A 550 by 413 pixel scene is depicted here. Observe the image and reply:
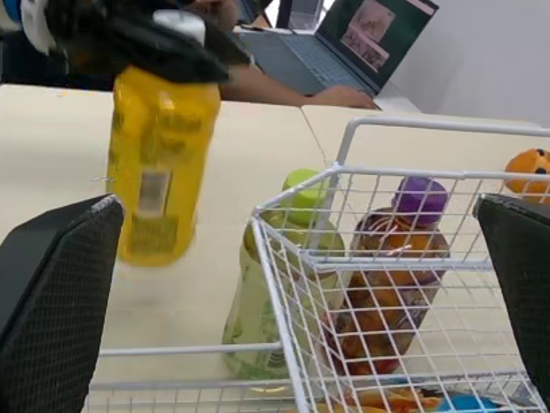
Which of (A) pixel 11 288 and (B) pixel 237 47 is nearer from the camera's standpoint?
(A) pixel 11 288

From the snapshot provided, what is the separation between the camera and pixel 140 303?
40.5cm

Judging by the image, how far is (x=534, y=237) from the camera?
0.085 m

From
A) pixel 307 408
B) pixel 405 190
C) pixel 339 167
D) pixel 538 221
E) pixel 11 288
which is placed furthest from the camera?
pixel 405 190

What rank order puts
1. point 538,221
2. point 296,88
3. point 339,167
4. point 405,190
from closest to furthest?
point 538,221 → point 339,167 → point 405,190 → point 296,88

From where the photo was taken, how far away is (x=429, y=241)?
0.321 meters

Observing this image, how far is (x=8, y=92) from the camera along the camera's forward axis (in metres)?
0.611

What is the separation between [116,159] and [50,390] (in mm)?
232

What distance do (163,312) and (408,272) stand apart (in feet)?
0.617

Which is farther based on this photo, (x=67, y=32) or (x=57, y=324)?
(x=67, y=32)

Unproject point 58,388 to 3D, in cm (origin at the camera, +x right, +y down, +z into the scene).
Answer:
(-2.9, 2.4, 7.2)

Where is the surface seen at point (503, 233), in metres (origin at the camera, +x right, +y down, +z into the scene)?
(0.041, 0.005, 0.096)

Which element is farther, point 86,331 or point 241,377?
point 241,377

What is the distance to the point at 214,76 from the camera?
0.853 feet

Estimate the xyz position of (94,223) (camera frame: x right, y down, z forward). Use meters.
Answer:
(-0.029, 0.003, 0.085)

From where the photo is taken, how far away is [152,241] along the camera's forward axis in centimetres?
31.4

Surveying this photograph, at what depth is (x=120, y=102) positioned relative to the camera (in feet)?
0.890

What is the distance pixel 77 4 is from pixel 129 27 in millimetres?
29

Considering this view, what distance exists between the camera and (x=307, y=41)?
51.60 inches

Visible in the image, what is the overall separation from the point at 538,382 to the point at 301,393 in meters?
0.087

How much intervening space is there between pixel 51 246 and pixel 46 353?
0.045 ft

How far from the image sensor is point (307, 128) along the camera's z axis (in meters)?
0.675
